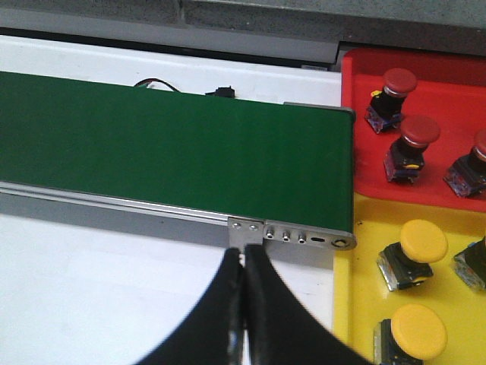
**2.4 centimeters wide hole, the red button at 400,80 pass or not
Answer yes or no.**
No.

**What's the depth to the yellow button at 419,332? (in cm)**
Roughly 26.4 centimeters.

**How far from the camera would you say the red button at 400,80 is? (in cm)**
Roughly 42.0 centimeters.

**How far do you reckon the yellow button at 419,332 is from the red button at 400,80? (in cm)**
Roughly 27.1 centimeters.

**Could you estimate how far the red tray at 449,94 is from the camera? (in cm)**
Roughly 51.8 centimeters.

